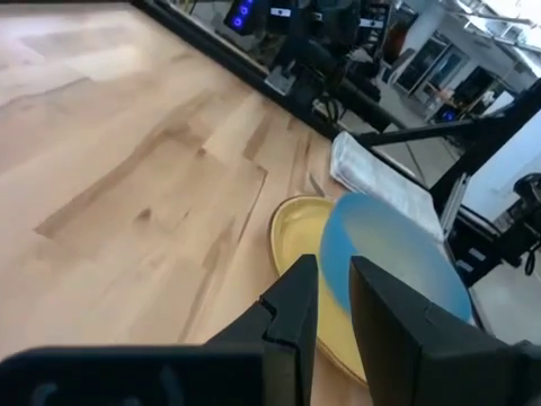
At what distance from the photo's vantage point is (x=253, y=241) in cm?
37.9

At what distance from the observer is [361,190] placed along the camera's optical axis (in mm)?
640

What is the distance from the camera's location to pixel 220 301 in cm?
30.6

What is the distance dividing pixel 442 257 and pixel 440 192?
43.0cm

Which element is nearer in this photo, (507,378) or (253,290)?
(507,378)

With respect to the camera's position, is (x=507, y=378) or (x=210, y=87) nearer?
(x=507, y=378)

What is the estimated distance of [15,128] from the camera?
0.328 metres

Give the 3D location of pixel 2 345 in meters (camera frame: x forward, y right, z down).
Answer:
(0.215, -0.150, 0.080)

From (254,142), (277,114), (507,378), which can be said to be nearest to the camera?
(507,378)

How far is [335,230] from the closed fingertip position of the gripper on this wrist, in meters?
0.233

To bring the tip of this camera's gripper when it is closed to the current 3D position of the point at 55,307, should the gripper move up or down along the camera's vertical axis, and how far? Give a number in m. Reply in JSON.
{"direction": "down", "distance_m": 0.046}

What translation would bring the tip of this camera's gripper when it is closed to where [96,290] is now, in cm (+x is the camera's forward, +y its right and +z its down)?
(15.5, -14.0, 4.1)

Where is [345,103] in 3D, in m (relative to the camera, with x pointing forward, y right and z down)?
(1.082, 0.226, -0.299)

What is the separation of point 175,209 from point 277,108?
0.445 m

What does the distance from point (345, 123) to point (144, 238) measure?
68.6cm

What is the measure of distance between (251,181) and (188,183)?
0.094m

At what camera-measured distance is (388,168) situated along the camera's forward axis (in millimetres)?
786

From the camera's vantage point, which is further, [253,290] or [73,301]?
[253,290]

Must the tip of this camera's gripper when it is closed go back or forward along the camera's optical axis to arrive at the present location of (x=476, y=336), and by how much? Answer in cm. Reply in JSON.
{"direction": "back", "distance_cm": 5.0}

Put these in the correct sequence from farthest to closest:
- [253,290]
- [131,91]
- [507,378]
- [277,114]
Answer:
[277,114] → [131,91] → [253,290] → [507,378]

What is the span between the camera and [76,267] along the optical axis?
26.8cm

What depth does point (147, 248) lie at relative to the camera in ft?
1.011

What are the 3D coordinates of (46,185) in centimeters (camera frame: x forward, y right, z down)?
(30.3, -17.6, -1.4)

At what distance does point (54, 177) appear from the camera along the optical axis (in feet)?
1.022

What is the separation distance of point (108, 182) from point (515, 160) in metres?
3.908

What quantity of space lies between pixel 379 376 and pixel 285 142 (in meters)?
0.569

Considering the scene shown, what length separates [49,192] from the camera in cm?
29.9
